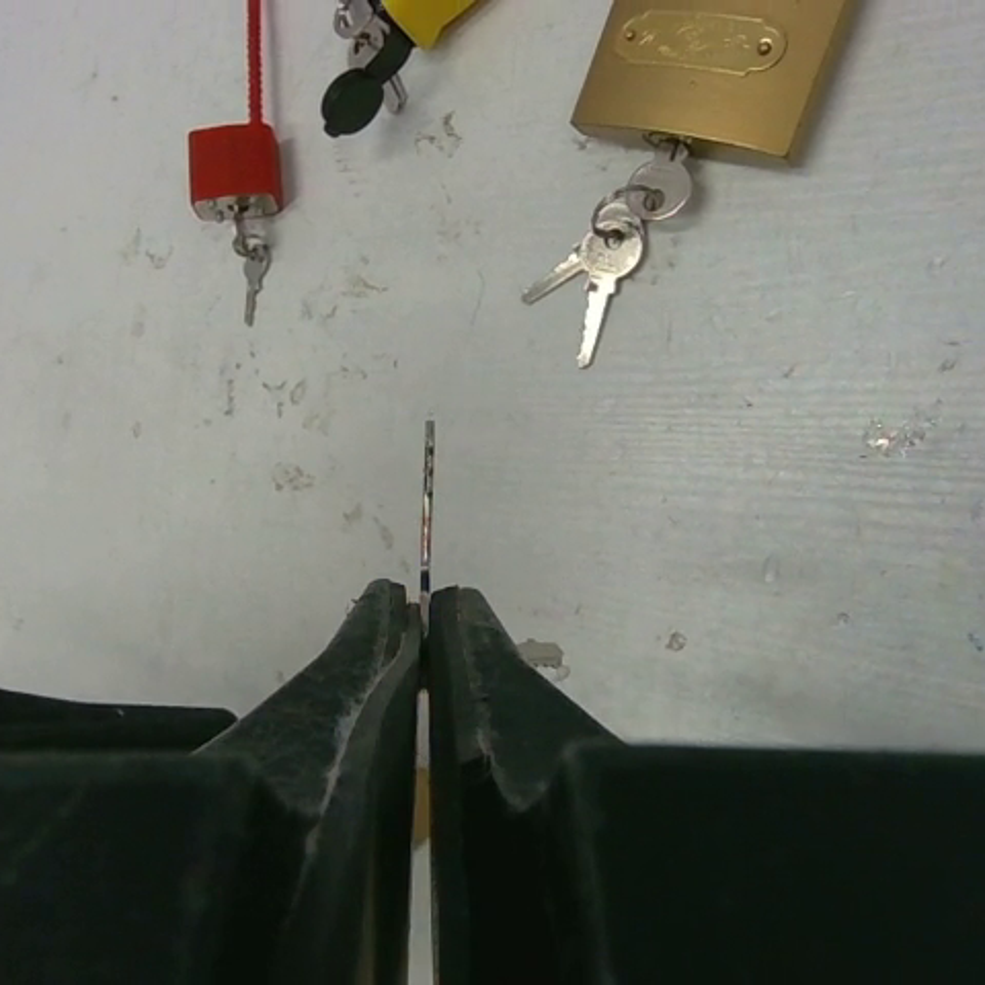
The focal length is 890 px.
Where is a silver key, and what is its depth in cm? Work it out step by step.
Pixel: (661, 175)
Endpoints: (654, 146), (668, 219)
Span in the image = √((668 - 654)² + (219 - 146)²) = 74 px
Real span ≈ 2.2 cm
Depth = focal length · real span / span in the image = 890 · 2.2 / 74 = 26.5 cm
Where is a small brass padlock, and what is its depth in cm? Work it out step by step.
Pixel: (711, 70)
Endpoints: (591, 63), (822, 80)
Span in the image = √((822 - 591)² + (80 - 63)²) = 232 px
Real span ≈ 6.5 cm
Depth = focal length · real span / span in the image = 890 · 6.5 / 232 = 24.9 cm
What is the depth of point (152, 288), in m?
0.398
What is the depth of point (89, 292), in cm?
42.8
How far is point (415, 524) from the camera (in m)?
0.299
